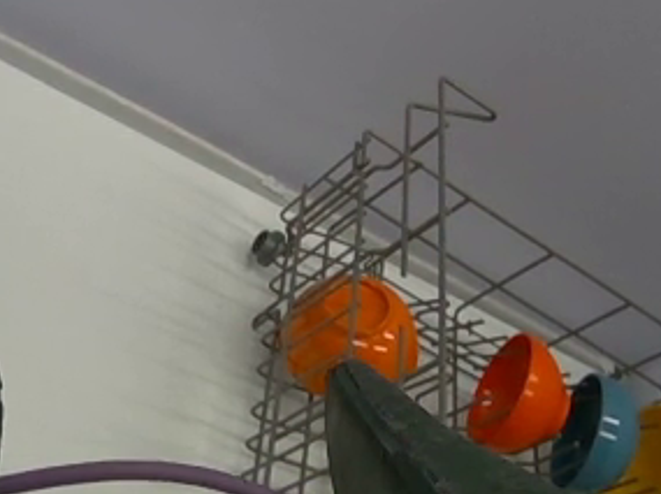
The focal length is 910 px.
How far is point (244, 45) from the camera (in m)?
0.792
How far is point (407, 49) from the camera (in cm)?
77.7
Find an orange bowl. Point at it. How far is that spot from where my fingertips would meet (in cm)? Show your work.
Where the fingertips would meet: at (165, 374), depth ≈ 14.9 cm
Orange bowl: at (523, 402), depth ≈ 53.2 cm
Ahead = object depth - fingertip depth = 53.2 - 14.9 = 38.3 cm
Right of the fingertips ≈ 19.5 cm
Down from the fingertips ≈ 5.8 cm
Distance = √(ahead² + right² + down²) = √(38.3² + 19.5² + 5.8²) = 43.4 cm
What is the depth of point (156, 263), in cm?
77.2
